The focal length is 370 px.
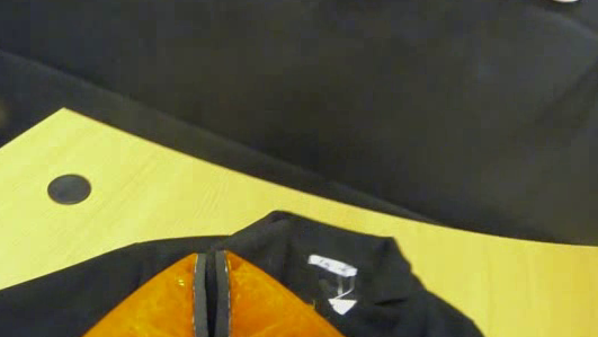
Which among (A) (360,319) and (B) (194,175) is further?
(B) (194,175)

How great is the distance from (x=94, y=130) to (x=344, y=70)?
343 millimetres

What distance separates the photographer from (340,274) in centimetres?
35.4

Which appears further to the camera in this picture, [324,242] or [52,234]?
[324,242]

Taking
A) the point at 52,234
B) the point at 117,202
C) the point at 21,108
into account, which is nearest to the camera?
the point at 52,234

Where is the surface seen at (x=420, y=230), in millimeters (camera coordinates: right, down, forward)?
(156, 89, 445)

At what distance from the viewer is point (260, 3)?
428 millimetres

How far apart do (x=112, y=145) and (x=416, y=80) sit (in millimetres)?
395

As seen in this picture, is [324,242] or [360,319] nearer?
[360,319]

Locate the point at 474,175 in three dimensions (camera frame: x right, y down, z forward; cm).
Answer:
(25.0, 1.8, 48.2)

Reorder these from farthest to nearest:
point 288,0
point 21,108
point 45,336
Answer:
point 21,108
point 288,0
point 45,336

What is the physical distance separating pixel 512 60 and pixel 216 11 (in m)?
0.397

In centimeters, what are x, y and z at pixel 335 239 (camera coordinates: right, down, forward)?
(4.1, 8.4, 38.7)

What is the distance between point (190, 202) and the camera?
0.394 m

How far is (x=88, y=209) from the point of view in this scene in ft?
1.104

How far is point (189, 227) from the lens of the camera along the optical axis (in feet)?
1.192

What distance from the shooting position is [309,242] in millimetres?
377

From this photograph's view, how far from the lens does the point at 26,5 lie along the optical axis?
49.2cm

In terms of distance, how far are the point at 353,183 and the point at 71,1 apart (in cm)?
57.0

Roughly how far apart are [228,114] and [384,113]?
0.226m

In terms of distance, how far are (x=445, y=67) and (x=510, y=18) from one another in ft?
0.371

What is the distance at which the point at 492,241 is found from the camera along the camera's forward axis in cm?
44.9

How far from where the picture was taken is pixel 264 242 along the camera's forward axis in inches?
13.62
